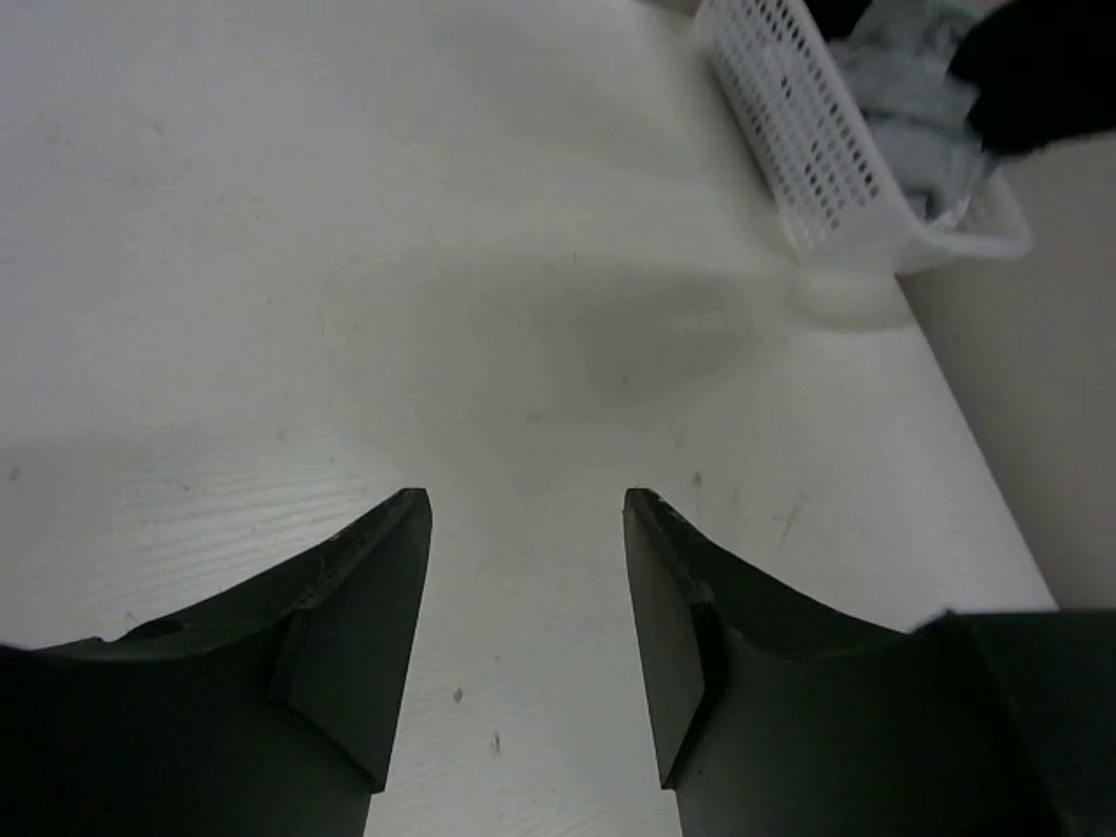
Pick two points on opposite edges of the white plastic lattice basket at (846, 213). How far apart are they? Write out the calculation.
Physical span ≈ 29.5 cm
Opposite edges: (703, 43), (951, 259)
Span in pixels = √((951 − 703)² + (259 − 43)²) = 329 px
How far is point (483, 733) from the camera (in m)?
0.293
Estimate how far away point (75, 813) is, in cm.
4.6
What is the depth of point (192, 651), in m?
0.062
